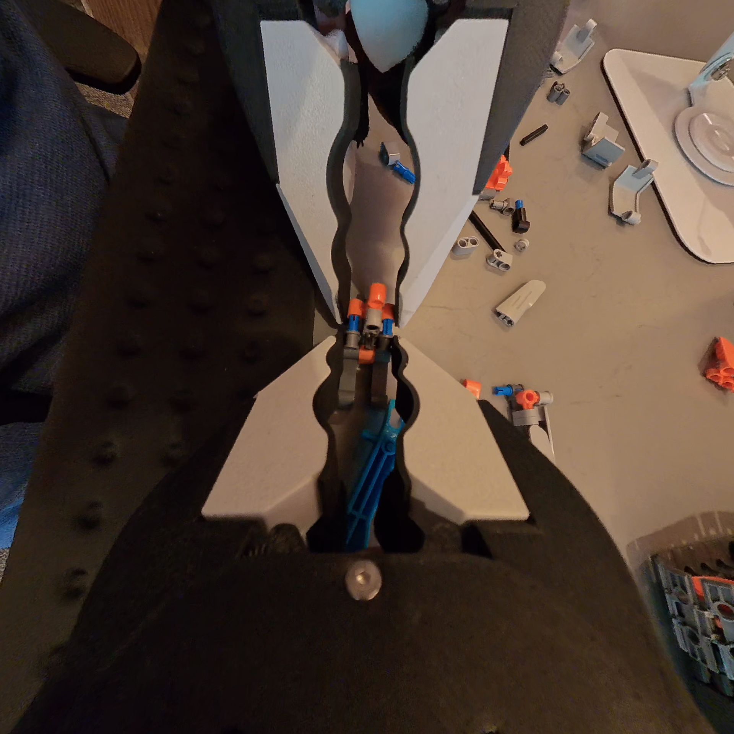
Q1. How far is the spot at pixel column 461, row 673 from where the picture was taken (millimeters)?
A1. Depth: 41 millimeters.

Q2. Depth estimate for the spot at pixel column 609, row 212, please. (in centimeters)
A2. 23.8 centimeters or so.

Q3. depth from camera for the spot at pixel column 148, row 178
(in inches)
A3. Its depth is about 5.8 inches.

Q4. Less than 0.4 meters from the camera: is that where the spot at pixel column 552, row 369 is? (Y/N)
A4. Y

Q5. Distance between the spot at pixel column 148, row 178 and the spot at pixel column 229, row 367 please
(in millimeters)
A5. The distance is about 101 millimeters.

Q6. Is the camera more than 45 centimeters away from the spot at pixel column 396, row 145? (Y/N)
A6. N

